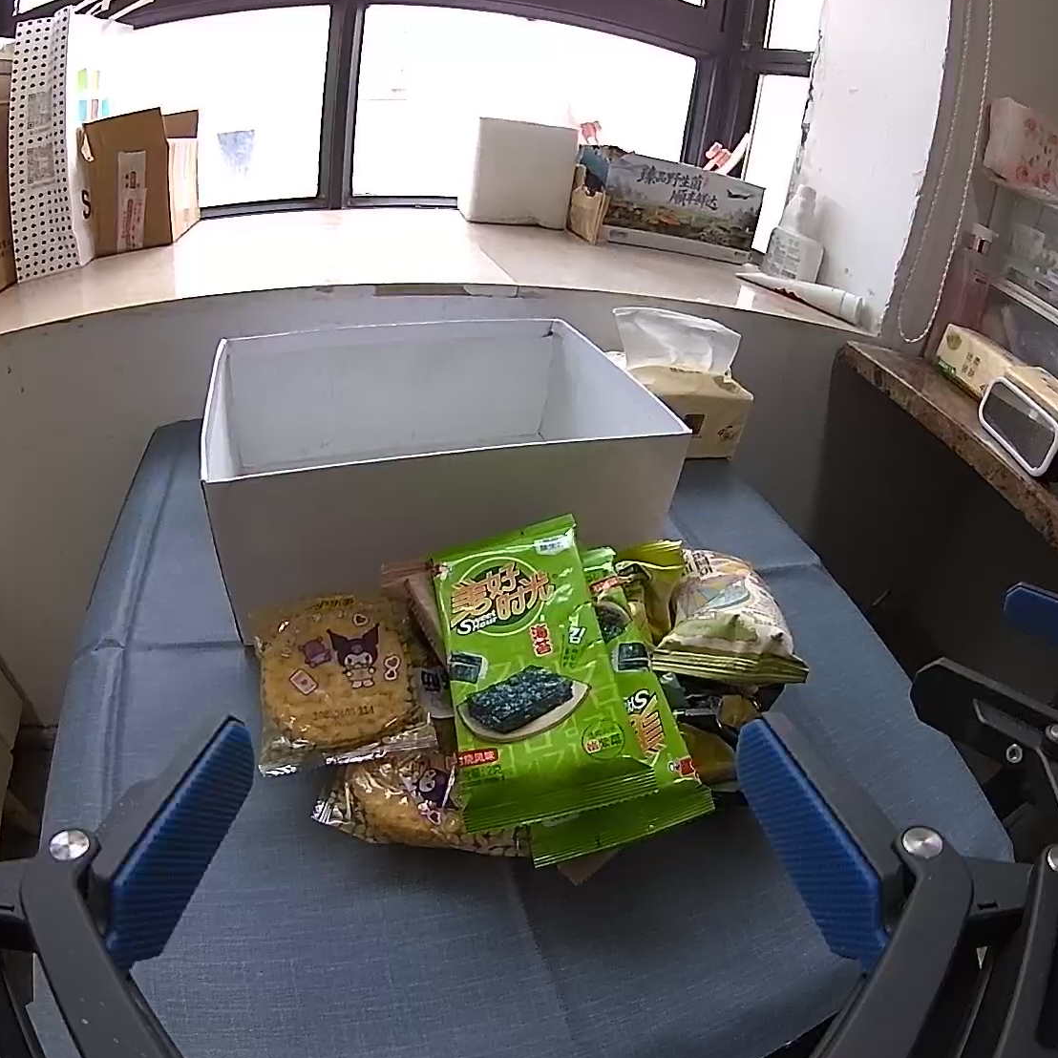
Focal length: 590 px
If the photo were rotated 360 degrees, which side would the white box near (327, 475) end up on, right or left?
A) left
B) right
A
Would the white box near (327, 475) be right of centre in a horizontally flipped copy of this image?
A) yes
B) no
A
